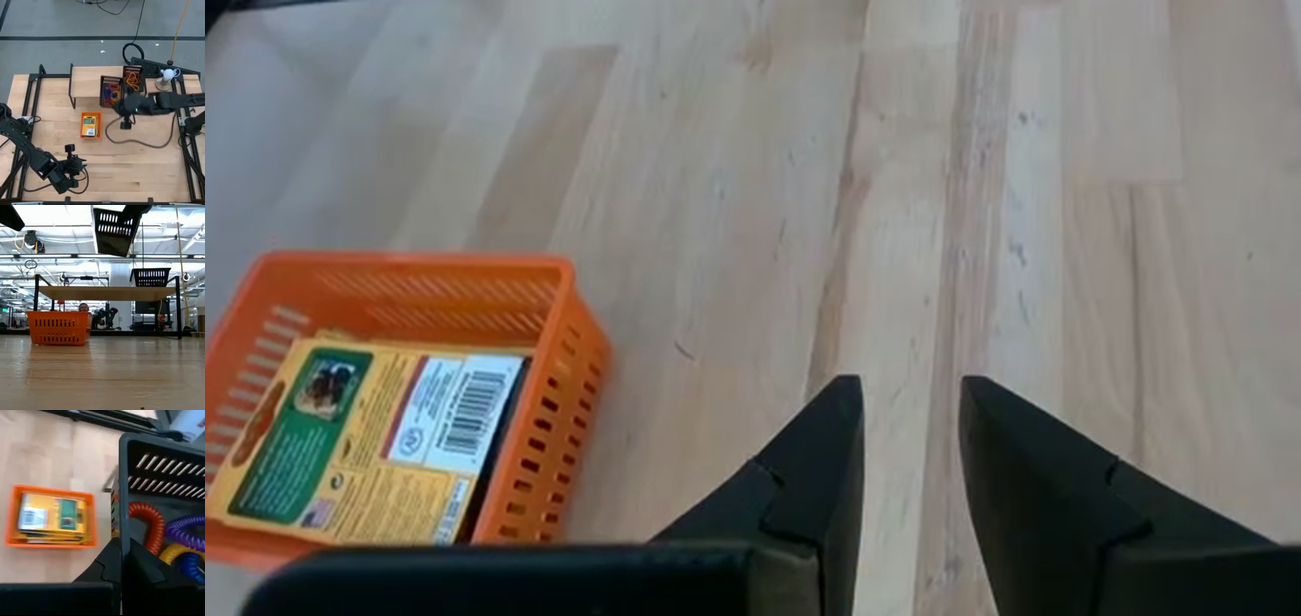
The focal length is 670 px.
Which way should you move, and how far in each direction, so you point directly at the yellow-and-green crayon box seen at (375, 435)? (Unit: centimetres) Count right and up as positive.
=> (-17.8, -7.7)
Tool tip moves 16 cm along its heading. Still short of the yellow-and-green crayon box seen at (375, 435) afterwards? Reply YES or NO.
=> NO.
